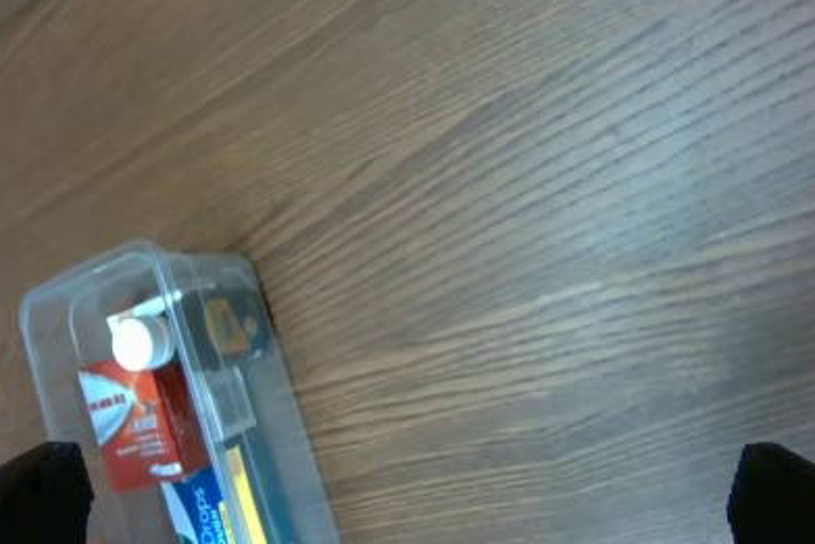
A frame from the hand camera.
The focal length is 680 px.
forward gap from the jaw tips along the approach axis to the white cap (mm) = 293
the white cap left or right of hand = left
